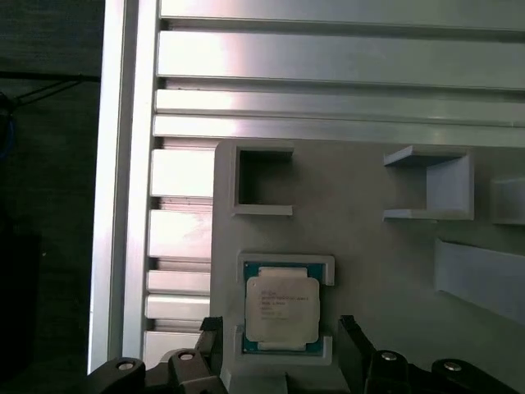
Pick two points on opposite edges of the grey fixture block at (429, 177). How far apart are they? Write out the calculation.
Real span ≈ 3.8 cm
Edges: (429, 146), (429, 218)
Span in pixels = 218 − 146 = 72 px
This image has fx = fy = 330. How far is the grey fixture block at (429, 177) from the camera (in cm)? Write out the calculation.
Distance from the camera = focal length × real span ÷ span in pixels = 330 × 3.8 ÷ 72 = 17.4 cm
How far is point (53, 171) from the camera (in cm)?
106.5
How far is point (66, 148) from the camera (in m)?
1.068
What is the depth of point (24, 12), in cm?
109.8
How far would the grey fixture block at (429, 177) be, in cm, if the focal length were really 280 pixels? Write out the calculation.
Distance from the camera = focal length × real span ÷ span in pixels = 280 × 3.8 ÷ 72 = 14.8 cm
